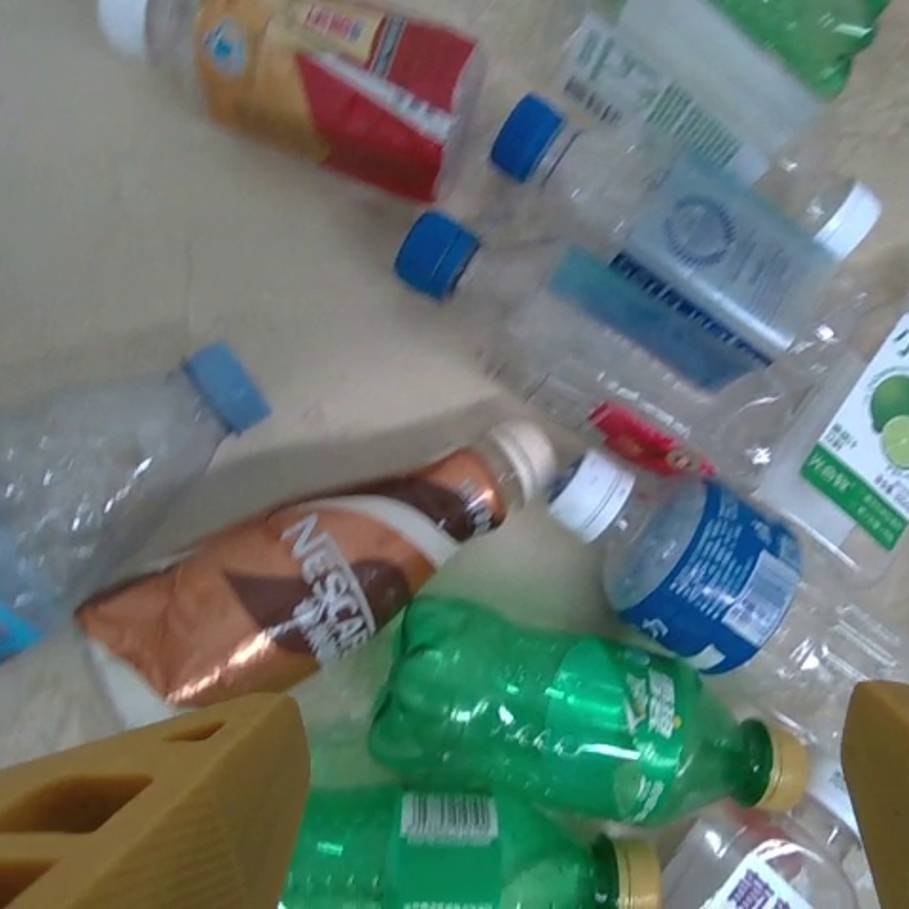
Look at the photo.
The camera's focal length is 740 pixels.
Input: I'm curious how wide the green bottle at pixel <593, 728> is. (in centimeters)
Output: 5.8 cm
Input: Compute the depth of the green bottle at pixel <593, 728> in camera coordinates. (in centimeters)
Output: 24.5 cm
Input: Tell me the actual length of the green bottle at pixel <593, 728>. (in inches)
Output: 6.2 in
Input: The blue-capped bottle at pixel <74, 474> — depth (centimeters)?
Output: 23.3 cm
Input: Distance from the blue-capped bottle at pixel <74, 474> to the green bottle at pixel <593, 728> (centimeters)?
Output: 18.6 cm
